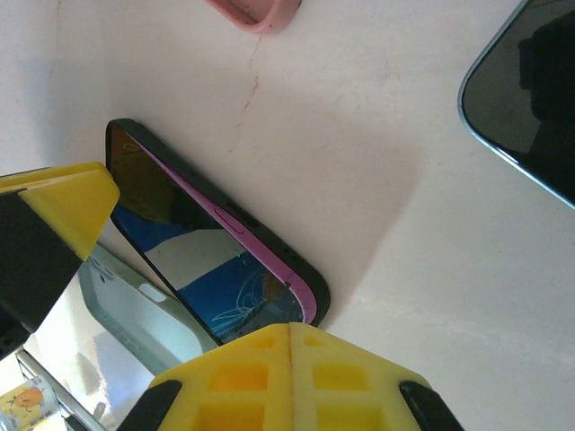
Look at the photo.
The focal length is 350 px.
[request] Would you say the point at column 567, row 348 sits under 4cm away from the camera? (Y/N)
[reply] N
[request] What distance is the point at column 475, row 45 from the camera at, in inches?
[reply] Close to 3.6in.
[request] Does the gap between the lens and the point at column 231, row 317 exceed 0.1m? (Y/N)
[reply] Y
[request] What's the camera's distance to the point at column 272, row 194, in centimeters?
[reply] I'd estimate 14.7cm.
